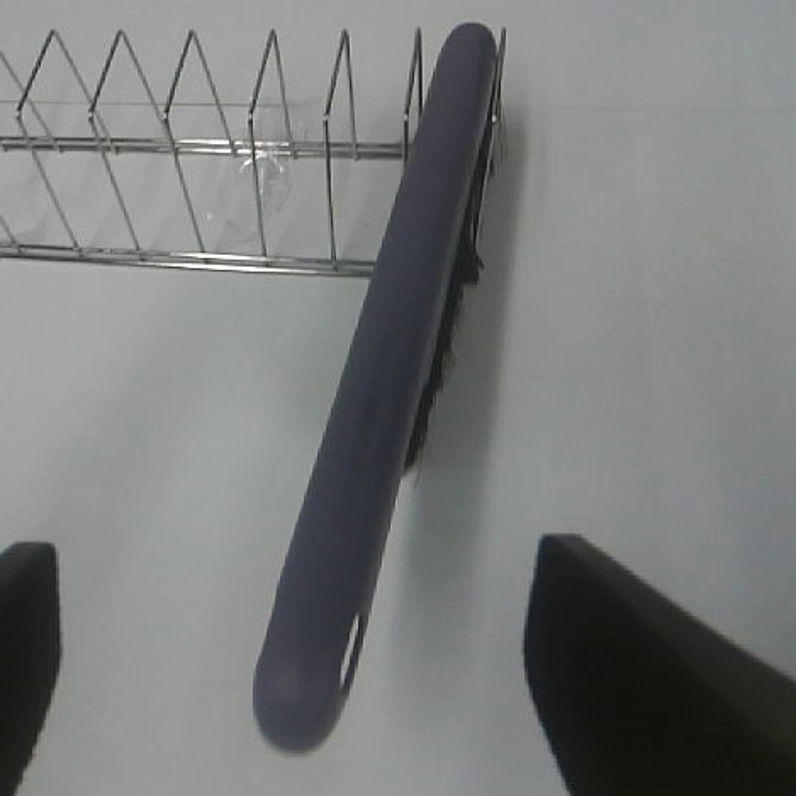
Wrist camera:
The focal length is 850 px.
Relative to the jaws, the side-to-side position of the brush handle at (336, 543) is 0.7 inches right.
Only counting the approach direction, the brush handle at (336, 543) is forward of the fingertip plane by 4.8 inches.
